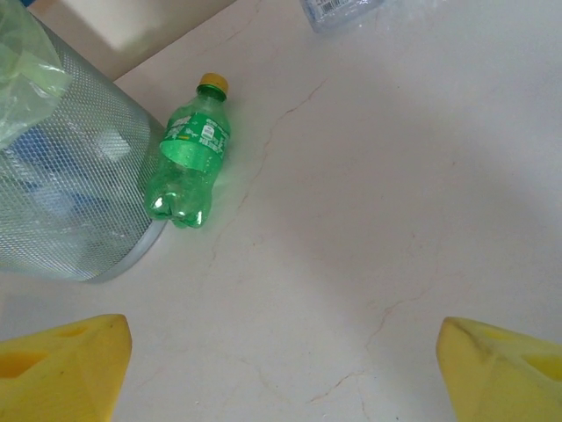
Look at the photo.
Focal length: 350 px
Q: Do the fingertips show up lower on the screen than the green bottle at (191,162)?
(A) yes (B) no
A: A
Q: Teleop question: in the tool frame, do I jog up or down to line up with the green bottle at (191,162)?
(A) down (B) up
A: A
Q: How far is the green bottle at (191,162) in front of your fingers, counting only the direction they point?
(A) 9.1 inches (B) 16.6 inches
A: A
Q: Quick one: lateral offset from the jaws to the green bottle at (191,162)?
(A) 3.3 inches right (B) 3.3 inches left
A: B
